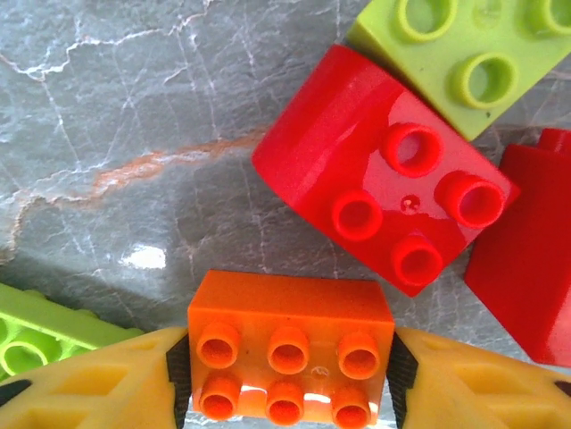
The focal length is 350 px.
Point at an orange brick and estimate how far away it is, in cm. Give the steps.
Location: (290, 343)
Opposite edges: (190, 344), (388, 357)
Size in pixels = √((388 − 190)² + (357 − 344)²) = 198 px
True size ≈ 4.9 cm
Distance = focal length × true size / size in pixels = 350 × 4.9 / 198 = 8.7 cm
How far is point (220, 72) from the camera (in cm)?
8.2
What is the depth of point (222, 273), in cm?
9.6
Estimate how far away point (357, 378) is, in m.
0.081
